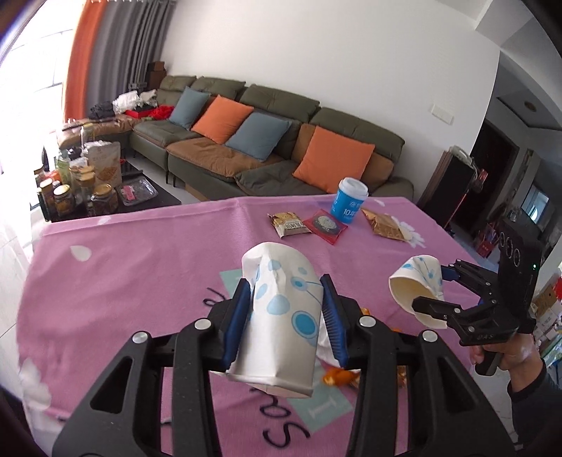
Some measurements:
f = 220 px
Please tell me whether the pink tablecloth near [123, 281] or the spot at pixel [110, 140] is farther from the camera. The spot at pixel [110, 140] is more distant.
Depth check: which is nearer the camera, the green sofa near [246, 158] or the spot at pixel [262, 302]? The closer one is the spot at pixel [262, 302].
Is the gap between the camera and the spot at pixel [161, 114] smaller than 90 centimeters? No.
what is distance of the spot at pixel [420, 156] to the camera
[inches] Estimated at 54.4 inches.
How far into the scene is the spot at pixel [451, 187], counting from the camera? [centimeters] 114.7 centimeters, roughly.
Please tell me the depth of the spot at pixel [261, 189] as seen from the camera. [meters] 1.136 meters, roughly.
